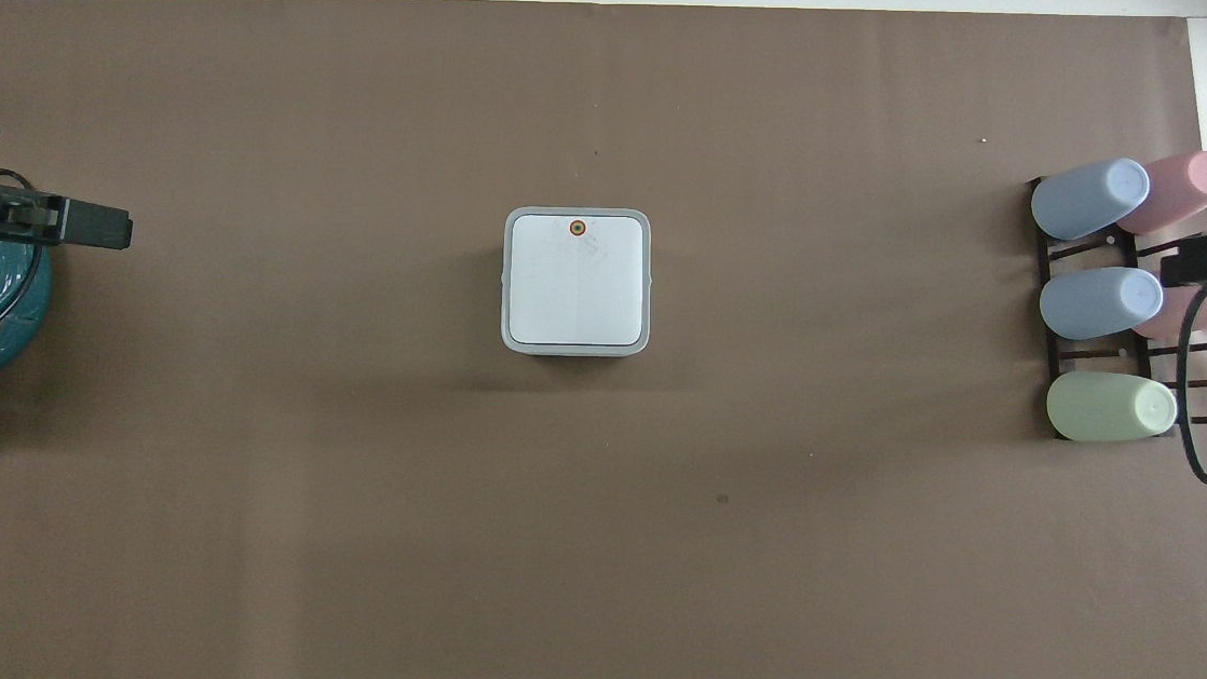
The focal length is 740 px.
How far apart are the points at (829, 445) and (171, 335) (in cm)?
77.7
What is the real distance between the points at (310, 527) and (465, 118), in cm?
51.3
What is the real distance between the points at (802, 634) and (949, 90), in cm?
67.5
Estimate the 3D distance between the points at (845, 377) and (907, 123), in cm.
32.5
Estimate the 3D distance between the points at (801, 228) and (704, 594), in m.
0.440
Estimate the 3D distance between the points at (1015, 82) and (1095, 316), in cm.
31.8
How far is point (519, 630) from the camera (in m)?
0.825
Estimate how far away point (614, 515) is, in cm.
84.7
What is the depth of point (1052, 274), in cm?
86.8
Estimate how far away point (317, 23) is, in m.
0.925
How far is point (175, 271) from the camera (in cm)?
87.8
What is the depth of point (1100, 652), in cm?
82.5
